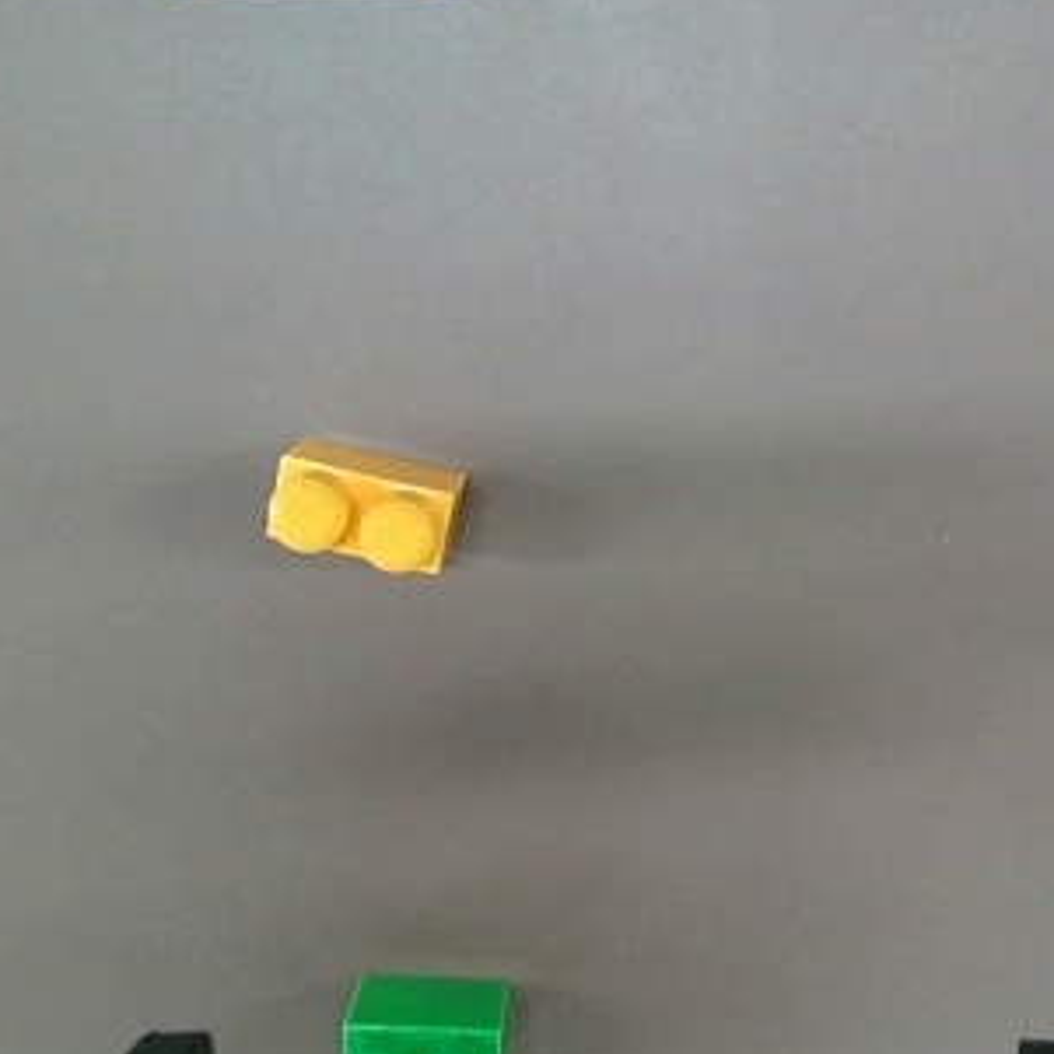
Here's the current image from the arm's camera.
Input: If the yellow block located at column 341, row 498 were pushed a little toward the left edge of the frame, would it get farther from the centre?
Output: yes
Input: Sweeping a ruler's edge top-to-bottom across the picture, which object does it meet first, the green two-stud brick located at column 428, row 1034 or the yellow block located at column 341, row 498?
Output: the yellow block
